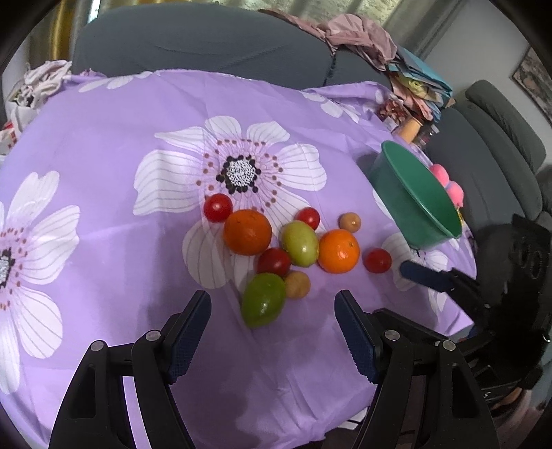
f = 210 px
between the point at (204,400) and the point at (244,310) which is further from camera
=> The point at (244,310).
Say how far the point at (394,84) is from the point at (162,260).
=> 89.9cm.
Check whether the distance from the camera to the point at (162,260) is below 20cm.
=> Yes.
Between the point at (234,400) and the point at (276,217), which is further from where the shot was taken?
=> The point at (276,217).
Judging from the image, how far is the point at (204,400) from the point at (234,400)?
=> 2.0cm.
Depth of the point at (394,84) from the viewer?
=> 55.3cm.
